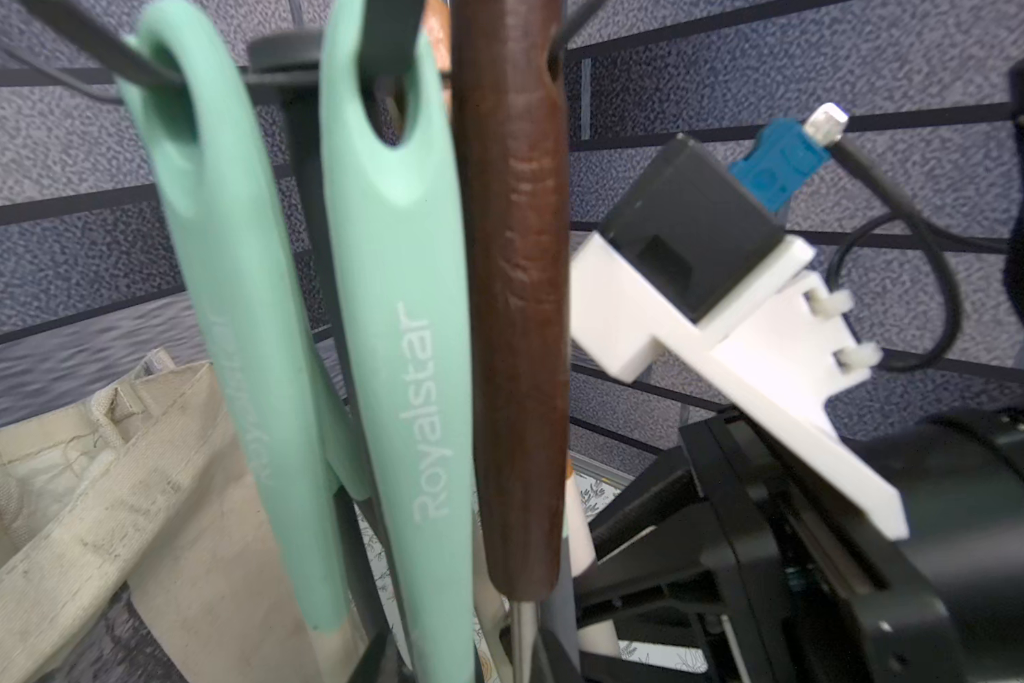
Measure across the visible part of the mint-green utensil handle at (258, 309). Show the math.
Physical size ≈ 1.7 cm
Endpoints: (201, 329), (299, 295)
Apparent size = √((299 − 201)² + (329 − 295)²) = 104 px
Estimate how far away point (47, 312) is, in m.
0.386
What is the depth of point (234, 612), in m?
0.257
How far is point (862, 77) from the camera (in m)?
0.355
